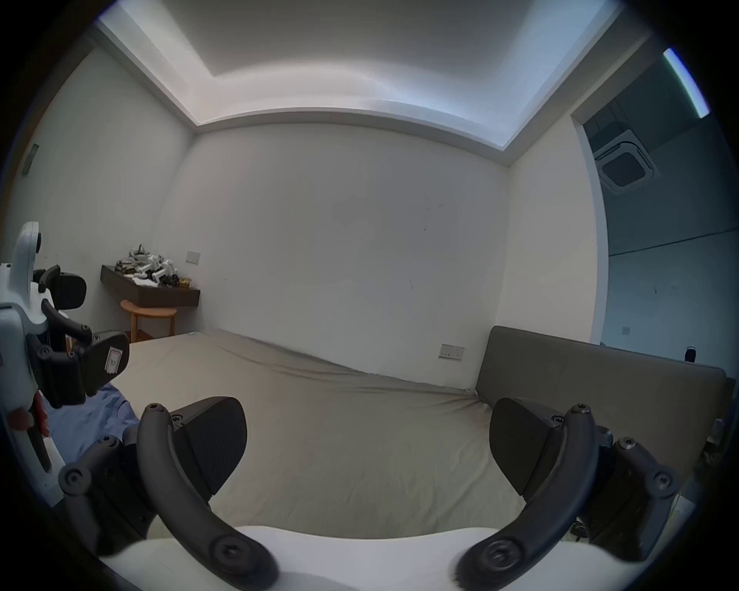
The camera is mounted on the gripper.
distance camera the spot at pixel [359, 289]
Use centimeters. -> 143.9 cm.
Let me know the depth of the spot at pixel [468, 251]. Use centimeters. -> 143.4 cm.
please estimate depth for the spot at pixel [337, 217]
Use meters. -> 1.448 m.
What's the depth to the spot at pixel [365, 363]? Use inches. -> 56.3 in.
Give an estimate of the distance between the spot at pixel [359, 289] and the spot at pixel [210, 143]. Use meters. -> 2.200 m.
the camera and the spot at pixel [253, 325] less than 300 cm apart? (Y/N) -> Y.
